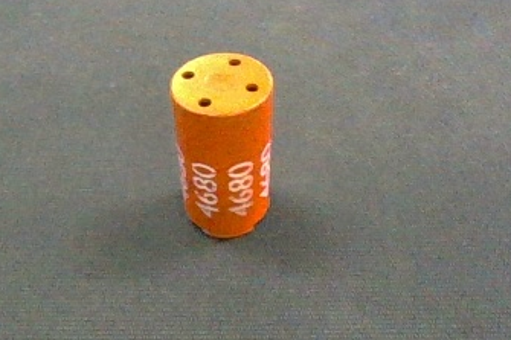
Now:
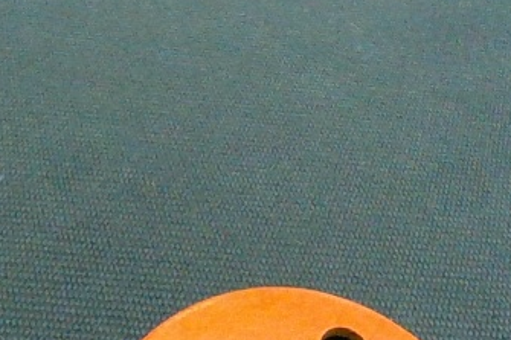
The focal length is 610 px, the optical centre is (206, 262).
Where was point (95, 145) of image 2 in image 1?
[157, 66]
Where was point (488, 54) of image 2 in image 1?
[371, 0]
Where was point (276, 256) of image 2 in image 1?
hidden
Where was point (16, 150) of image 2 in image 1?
[118, 72]
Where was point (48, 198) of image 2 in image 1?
[137, 89]
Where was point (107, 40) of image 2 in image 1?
[156, 18]
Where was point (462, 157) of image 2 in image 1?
[346, 52]
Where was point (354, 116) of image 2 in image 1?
[290, 40]
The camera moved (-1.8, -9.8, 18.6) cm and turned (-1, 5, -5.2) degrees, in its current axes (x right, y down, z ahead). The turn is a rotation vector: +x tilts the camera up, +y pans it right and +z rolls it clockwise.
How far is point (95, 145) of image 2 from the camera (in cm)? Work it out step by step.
Same point in image 1: (157, 66)
Lens distortion: small
Without the rotation = (157, 66) rotated by (1, -5, 5.2) degrees = (121, 46)
Parallax in y = 46 - 145 = -99 px
Pixels from centre = 46 - 262 = -216 px
Depth = (focal length * move down - pixels from centre * move ahead) / parallax = (610 * (-9.8) - (-216) * 18.6) / (-99) = (-5978 - (-4017.6)) / (-99) = -1960.4 / (-99) = 19.8 cm
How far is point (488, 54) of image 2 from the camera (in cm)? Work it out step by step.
Same point in image 1: (371, 0)
Lens distortion: small
Without the rotation = (371, 0) rotated by (1, -5, 5.2) degrees = (339, 6)
Parallax in x = 339 - 488 = -149 px
Pixels from centre = 339 - 206 = 133 px
Depth = (focal length * move right - pixels from centre * move ahead) / parallax = (610 * (-1.8) - 133 * 18.6) / (-149) = (-1098 - 2473.8) / (-149) = -3571.8 / (-149) = 24.0 cm
